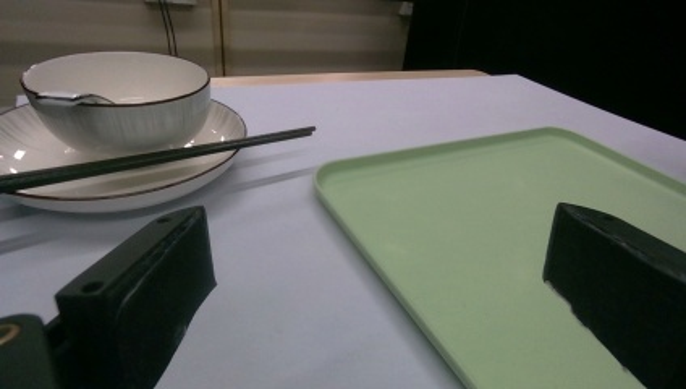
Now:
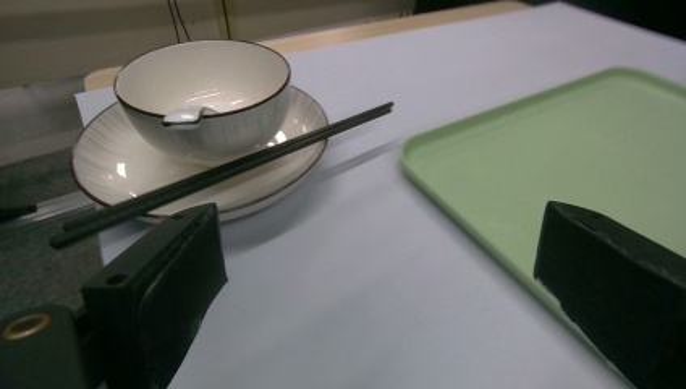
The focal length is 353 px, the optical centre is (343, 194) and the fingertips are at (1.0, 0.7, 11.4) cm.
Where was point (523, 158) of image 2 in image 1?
[442, 193]
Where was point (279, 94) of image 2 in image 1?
[185, 99]
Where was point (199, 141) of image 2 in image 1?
[94, 130]
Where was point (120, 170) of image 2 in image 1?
[17, 156]
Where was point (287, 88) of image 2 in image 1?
[203, 97]
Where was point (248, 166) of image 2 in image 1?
[145, 162]
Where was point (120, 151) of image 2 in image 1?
[29, 142]
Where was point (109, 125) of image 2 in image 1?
[27, 118]
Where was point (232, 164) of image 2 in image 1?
[127, 158]
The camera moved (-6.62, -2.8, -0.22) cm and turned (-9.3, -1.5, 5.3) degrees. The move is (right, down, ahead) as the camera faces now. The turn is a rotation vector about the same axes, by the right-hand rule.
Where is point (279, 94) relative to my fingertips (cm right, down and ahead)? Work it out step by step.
Match in image 1: (185, 99)
Lens distortion: small
With the camera's turn undone = (185, 99) rotated by (9.3, 1.5, -5.3) degrees = (176, 52)
Disparity in x = 176 - 279 = -103 px
Pixels from centre = 176 - 343 = -167 px
Depth = (focal length × move right - pixels from centre × move ahead) / disparity = (353 × (-6.62) - (-167) × (-0.22)) / (-103) = (-2336.86 - 36.74) / (-103) = -2373.6 / (-103) = 23.0 cm
Right of the camera = (x - centre x) × depth / focal length = (279 - 343) × 23.0 / 353 = -4.2 cm
Down from the camera = (y - centre y) × depth / focal length = (94 - 194) × 23.0 / 353 = -6.5 cm
From the fingertips = (right, down, depth) - fingertips = (-4.2, -6.5, 23.0) - (1.0, 0.7, 11.4) = (-5.2, -7.2, 11.6) cm
Between the fingers? no
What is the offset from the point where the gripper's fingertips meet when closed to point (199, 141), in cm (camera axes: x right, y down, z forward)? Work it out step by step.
Match in image 1: (94, 130)
Lens distortion: small
With the camera's turn undone = (94, 130) rotated by (9.3, 1.5, -5.3) degrees = (91, 94)
Disparity in x = 91 - 199 = -108 px
Pixels from centre = 91 - 343 = -252 px
Depth = (focal length × move right - pixels from centre × move ahead) / disparity = (353 × (-6.62) - (-252) × (-0.22)) / (-108) = (-2336.86 - 55.44) / (-108) = -2392.3 / (-108) = 22.2 cm
Right of the camera = (x - centre x) × depth / focal length = (199 - 343) × 22.2 / 353 = -9.1 cm
Down from the camera = (y - centre y) × depth / focal length = (141 - 194) × 22.2 / 353 = -3.3 cm
From the fingertips = (right, down, depth) - fingertips = (-9.1, -3.3, 22.2) - (1.0, 0.7, 11.4) = (-10.1, -4.0, 10.8) cm
Between the fingers? no
